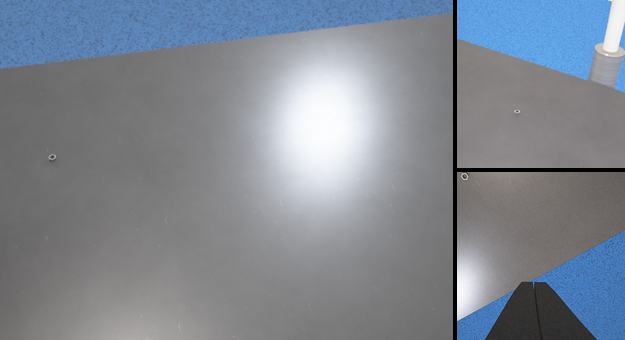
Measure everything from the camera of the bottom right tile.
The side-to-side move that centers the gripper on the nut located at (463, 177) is 8.9cm to the left.
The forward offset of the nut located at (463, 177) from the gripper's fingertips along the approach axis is 25.1cm.
